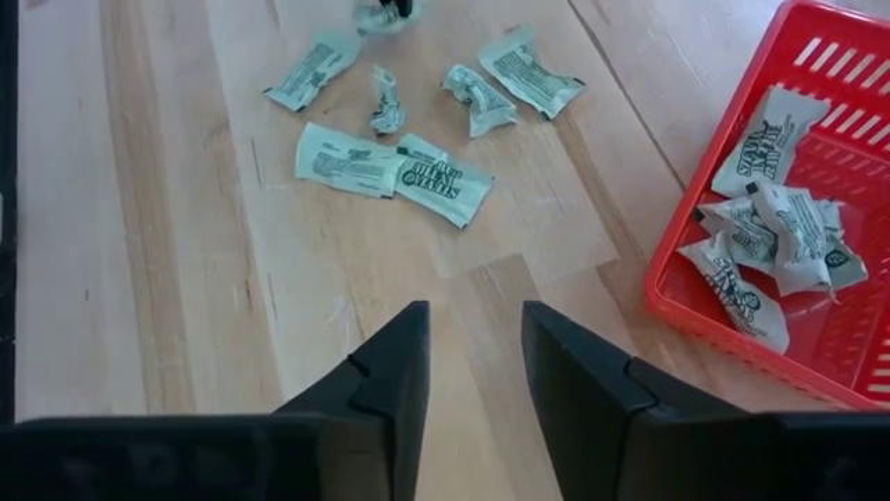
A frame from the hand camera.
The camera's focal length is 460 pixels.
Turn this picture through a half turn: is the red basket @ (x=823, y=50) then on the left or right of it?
left
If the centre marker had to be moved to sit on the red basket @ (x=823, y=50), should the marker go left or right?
right
